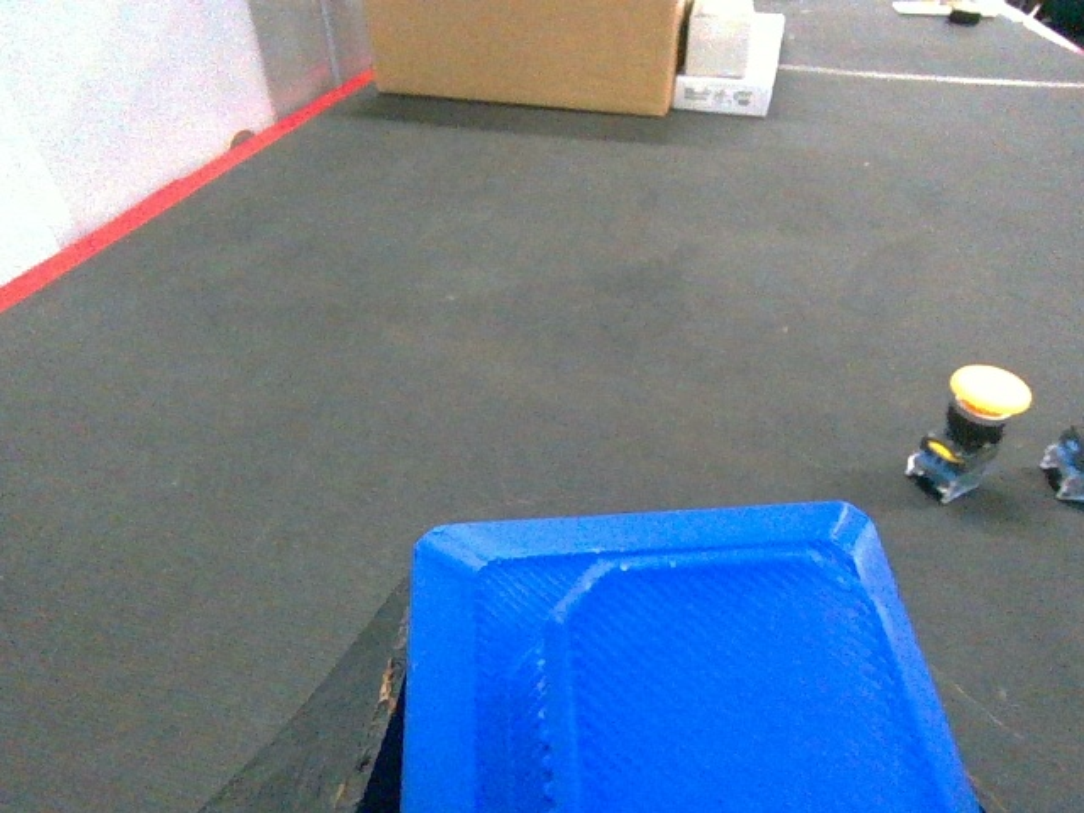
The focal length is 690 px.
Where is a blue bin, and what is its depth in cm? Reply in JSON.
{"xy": [669, 651], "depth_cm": 6.2}
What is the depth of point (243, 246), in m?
0.674
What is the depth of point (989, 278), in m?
0.639
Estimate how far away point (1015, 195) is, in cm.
79.8
